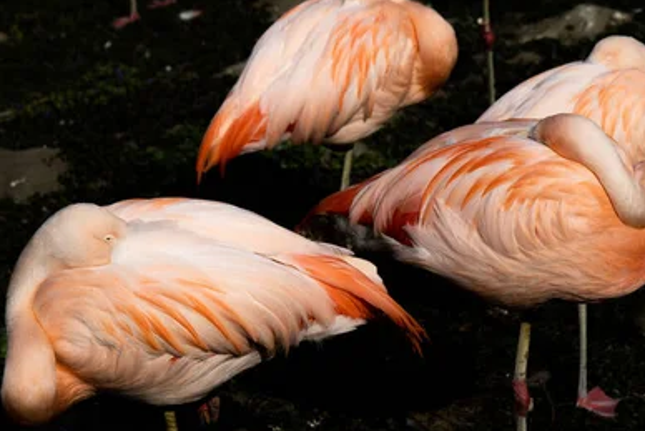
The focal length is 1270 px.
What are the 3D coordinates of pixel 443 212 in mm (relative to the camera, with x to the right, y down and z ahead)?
(377, -11, 3970)

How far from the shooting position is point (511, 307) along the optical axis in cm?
411

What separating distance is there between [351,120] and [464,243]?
166cm

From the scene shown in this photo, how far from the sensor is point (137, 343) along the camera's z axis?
12.0ft

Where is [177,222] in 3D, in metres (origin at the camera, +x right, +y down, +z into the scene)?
(-0.45, 0.02, 3.93)

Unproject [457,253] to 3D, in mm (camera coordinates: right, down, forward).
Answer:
(425, 120, 3974)

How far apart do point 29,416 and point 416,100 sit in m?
2.62

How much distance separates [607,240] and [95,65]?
521 cm

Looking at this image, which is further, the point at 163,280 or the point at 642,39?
the point at 642,39

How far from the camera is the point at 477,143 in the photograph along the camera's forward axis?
13.5 feet

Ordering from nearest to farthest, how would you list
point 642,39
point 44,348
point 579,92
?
point 44,348
point 579,92
point 642,39

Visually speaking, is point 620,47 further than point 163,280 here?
Yes

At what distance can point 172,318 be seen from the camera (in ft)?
12.0

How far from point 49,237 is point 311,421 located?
1496 millimetres

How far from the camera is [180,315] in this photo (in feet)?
12.0

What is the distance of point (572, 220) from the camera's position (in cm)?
377

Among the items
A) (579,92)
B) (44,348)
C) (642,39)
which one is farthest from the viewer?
(642,39)

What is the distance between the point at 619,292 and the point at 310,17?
2.25 m

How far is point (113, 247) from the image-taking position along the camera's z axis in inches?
149

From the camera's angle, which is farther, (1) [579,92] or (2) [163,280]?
(1) [579,92]

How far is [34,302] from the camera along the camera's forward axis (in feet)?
12.2

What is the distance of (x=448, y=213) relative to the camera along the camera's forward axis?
13.0 ft

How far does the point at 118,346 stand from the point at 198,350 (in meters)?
0.24
